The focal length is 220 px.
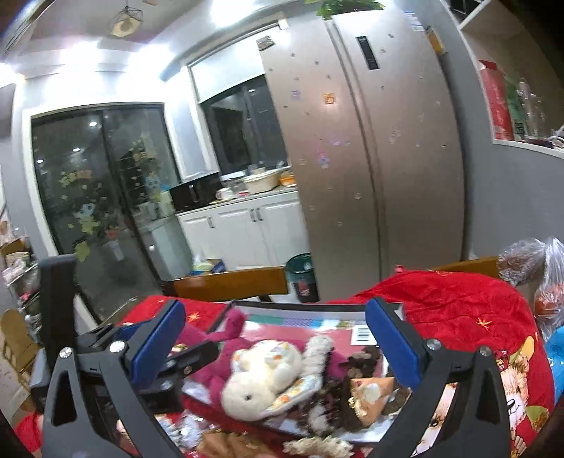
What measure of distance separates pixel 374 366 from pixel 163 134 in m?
2.609

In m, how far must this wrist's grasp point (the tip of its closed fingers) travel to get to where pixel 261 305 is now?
0.274

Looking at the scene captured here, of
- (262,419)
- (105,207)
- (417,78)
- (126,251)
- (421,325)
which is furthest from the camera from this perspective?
(126,251)

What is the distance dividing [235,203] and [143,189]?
3.169 ft

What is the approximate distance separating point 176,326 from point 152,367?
30 millimetres

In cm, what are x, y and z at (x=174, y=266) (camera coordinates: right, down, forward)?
(-109.6, 34.1, 212.8)

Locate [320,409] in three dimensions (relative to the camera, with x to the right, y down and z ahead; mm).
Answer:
(47, 185, 171)

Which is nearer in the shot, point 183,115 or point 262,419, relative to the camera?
point 262,419

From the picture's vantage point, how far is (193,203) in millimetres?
1888

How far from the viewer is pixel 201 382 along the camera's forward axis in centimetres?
22.8

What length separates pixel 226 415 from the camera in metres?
0.185

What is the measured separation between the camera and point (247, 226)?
5.884 ft

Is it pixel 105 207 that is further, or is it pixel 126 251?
pixel 126 251

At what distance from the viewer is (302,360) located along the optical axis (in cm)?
20.8

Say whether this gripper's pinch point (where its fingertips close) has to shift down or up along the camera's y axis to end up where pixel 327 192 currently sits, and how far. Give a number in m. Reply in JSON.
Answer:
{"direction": "up", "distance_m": 0.248}

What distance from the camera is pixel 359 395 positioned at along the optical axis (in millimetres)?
165

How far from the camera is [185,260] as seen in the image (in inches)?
89.30

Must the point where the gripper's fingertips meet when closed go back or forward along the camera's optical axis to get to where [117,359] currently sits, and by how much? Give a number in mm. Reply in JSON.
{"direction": "back", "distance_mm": 77}

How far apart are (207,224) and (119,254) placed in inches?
34.38

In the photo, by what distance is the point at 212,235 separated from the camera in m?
1.966

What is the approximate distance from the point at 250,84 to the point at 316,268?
1.764m

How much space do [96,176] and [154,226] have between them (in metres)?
0.811

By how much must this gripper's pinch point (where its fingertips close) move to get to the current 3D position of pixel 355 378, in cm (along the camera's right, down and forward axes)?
(8.5, 12.1, 5.8)

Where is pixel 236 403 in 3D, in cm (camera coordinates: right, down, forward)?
(-3.9, 16.4, 16.1)

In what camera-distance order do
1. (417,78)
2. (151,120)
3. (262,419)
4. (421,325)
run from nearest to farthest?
(262,419), (421,325), (417,78), (151,120)

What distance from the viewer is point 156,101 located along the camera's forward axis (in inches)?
69.53
